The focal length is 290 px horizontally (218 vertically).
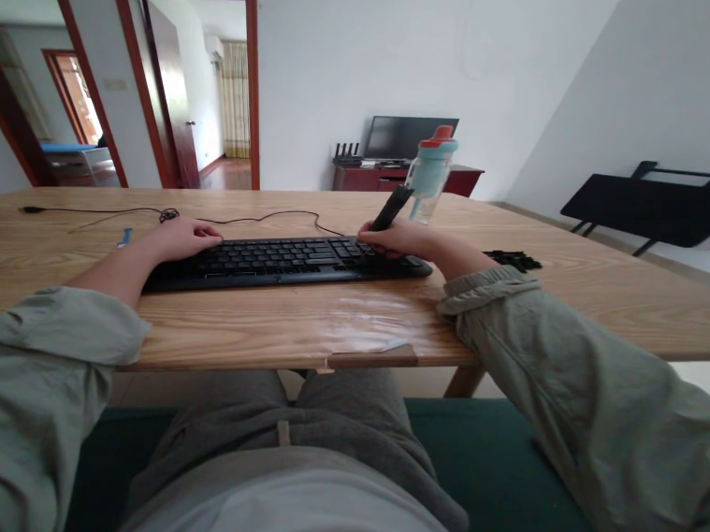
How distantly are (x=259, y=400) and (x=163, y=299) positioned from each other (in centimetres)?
29.4

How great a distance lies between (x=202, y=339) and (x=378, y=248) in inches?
11.43

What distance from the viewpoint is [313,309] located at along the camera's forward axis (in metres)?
0.344

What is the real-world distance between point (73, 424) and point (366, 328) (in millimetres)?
269

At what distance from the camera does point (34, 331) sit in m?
0.158

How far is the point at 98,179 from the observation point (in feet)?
12.654

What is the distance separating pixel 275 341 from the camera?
287mm

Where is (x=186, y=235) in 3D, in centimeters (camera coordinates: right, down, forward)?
(-21.1, -5.0, 32.4)

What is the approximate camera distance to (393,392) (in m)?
0.556

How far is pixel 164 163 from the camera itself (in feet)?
7.328

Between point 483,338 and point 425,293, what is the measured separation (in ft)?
0.379

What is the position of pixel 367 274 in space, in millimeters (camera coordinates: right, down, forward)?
(14, 14, 432)

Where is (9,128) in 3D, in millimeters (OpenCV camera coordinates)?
(-2709, -1460, 1648)

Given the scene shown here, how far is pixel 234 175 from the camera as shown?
5.078 meters

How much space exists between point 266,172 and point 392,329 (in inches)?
99.51

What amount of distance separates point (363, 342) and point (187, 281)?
23.5 centimetres

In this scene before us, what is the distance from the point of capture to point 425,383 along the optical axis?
2.704 ft

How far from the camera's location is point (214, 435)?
1.195ft
